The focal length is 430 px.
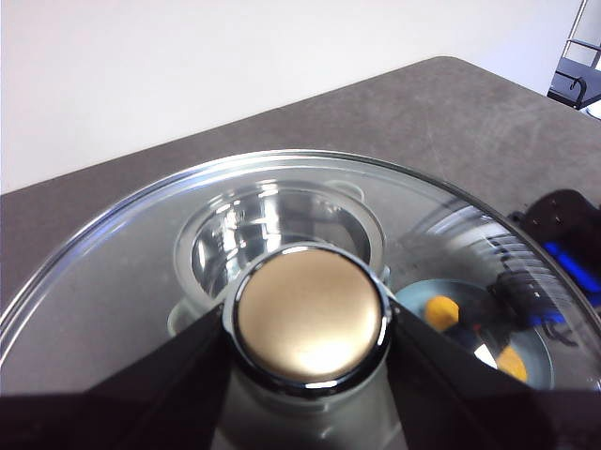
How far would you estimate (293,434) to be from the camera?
0.372 feet

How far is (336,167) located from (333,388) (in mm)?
135

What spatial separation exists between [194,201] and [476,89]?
3.259 feet

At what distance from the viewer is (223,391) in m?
0.113

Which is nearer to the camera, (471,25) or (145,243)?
(145,243)

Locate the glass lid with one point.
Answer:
[142,271]

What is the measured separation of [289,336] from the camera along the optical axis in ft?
0.329

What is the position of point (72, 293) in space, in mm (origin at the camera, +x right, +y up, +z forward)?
(-96, -28, 176)

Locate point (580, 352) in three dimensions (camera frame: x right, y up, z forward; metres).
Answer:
(0.107, -0.050, 0.167)

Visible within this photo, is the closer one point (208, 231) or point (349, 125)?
point (208, 231)

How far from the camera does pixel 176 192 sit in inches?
7.80

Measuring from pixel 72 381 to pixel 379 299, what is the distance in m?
0.133

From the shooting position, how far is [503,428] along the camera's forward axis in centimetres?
6.4

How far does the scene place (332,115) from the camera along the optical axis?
0.946 meters

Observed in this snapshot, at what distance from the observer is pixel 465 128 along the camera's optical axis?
35.24 inches

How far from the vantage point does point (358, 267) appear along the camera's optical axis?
114mm

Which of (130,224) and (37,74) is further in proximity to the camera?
(37,74)

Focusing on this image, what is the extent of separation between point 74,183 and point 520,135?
2.850 ft
